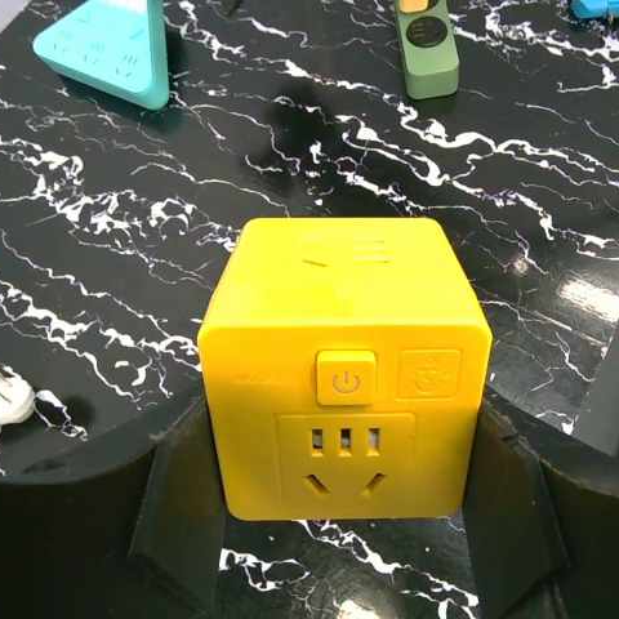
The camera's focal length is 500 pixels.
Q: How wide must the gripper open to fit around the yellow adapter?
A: I'd estimate 5.8 cm.
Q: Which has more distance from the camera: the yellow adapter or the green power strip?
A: Probably the green power strip.
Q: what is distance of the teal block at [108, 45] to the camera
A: Estimated at 47.9 cm.
